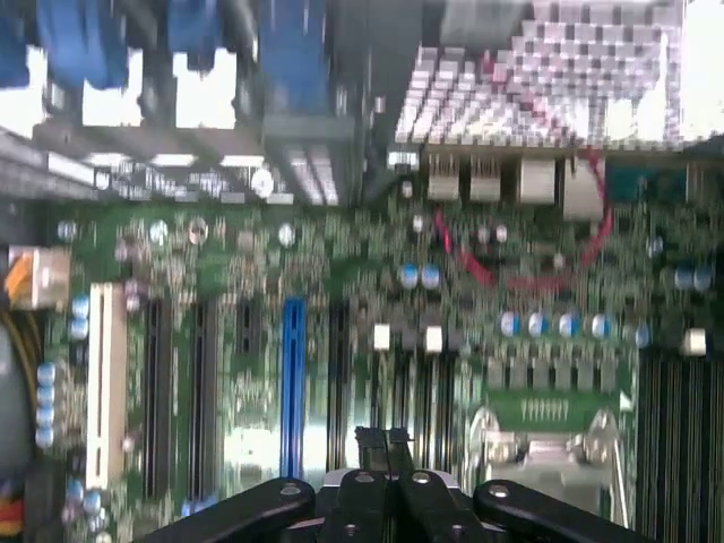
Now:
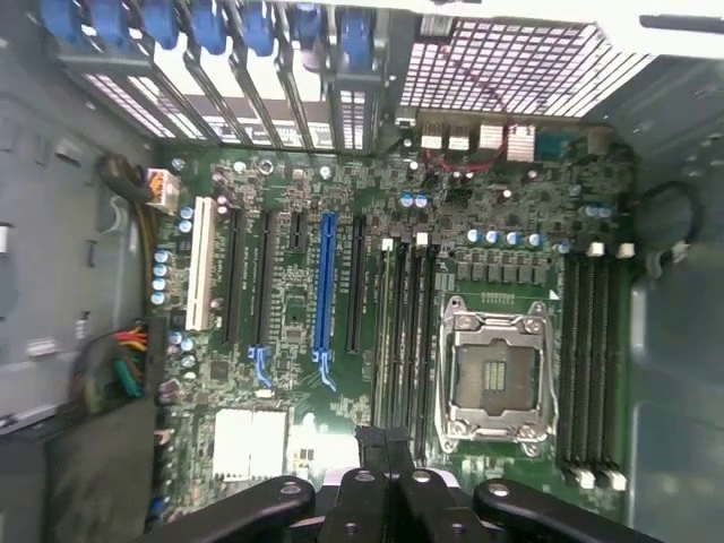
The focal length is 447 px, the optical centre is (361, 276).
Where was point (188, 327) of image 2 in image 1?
[89, 481]
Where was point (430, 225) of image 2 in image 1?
[444, 310]
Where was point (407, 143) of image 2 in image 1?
[407, 187]
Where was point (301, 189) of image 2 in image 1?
[251, 263]
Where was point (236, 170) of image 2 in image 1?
[154, 238]
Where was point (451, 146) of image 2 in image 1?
[474, 195]
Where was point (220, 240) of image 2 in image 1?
[136, 342]
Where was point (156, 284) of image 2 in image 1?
[41, 415]
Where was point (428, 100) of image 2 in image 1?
[439, 130]
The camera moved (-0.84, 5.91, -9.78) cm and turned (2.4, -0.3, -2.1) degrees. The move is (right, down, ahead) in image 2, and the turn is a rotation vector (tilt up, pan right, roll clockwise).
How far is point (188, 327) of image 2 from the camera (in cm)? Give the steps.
In image 1: (89, 481)
Lens distortion: small
Without the rotation = (89, 481) rotated by (-2.4, 0.3, 2.1) degrees = (79, 493)
Shift in y = 493 - 327 = 166 px
Pixels from centre = 493 - 276 = 217 px
Depth = (focal length * move down - pixels from centre * move ahead) / shift = (447 * 5.91 - 217 * (-9.78)) / 166 = (2641.77 - (-2122.26)) / 166 = 4764.03 / 166 = 28.7 cm
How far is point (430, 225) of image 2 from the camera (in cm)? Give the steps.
In image 1: (444, 310)
Lens distortion: small
Without the rotation = (444, 310) rotated by (-2.4, 0.3, 2.1) degrees = (445, 332)
Shift in y = 332 - 225 = 107 px
Pixels from centre = 332 - 276 = 56 px
Depth = (focal length * move down - pixels from centre * move ahead) / shift = (447 * 5.91 - 56 * (-9.78)) / 107 = (2641.77 - (-547.68)) / 107 = 3189.45 / 107 = 29.8 cm
